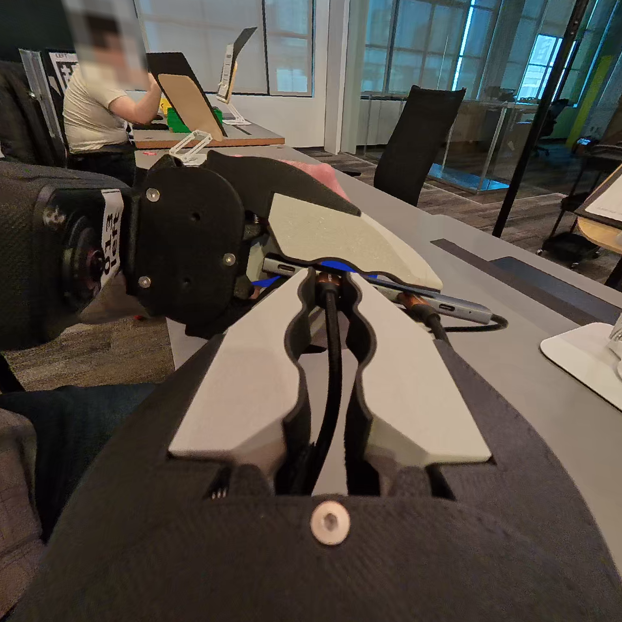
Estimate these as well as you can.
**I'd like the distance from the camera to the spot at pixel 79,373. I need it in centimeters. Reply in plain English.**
The distance between the lens and the spot at pixel 79,373 is 132cm.

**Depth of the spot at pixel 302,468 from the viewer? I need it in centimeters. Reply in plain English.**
The spot at pixel 302,468 appears at a camera distance of 11cm.

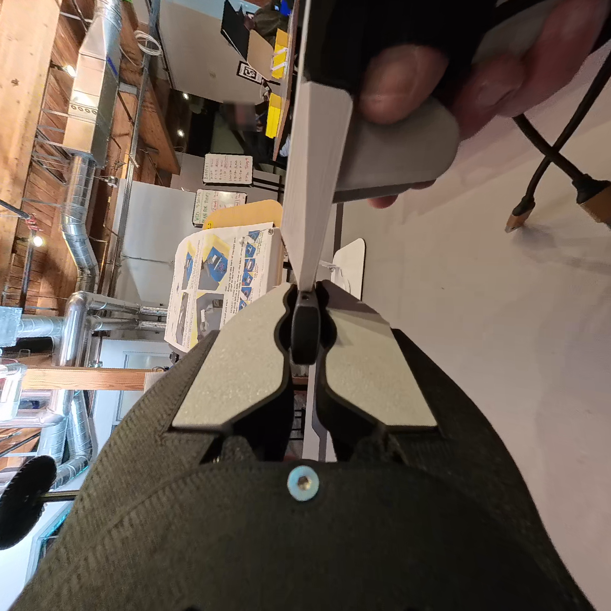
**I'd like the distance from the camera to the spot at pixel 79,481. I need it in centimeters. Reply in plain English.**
The distance between the lens and the spot at pixel 79,481 is 298cm.

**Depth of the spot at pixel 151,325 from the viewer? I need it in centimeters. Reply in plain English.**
The spot at pixel 151,325 appears at a camera distance of 411cm.

